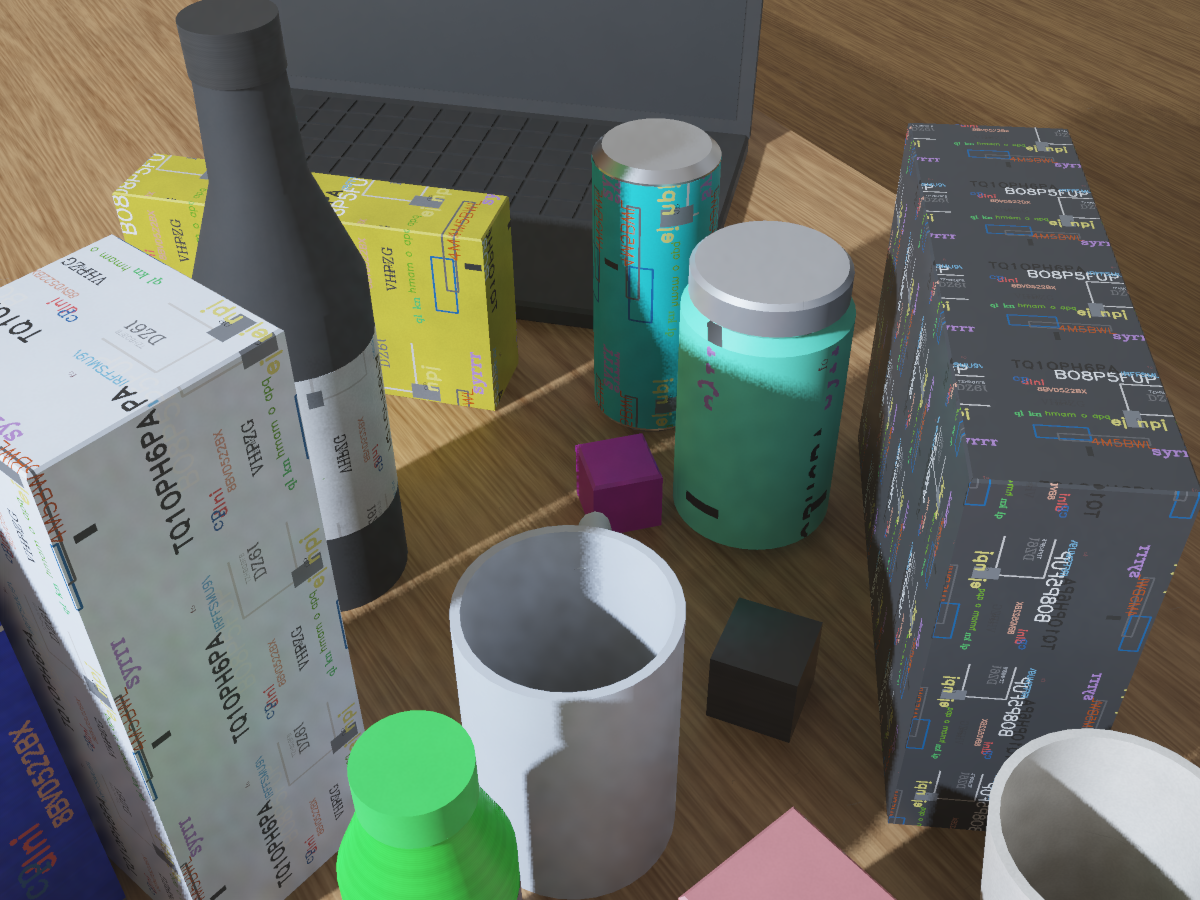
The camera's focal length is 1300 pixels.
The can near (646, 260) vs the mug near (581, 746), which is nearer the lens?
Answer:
the mug
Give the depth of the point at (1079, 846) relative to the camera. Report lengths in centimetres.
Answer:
39.3 centimetres
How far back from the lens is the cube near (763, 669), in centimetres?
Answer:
45.2 centimetres
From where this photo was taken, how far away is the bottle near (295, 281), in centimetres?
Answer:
42.3 centimetres
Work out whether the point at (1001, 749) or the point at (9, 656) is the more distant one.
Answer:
the point at (1001, 749)
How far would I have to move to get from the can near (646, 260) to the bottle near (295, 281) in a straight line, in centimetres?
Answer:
16.5 centimetres
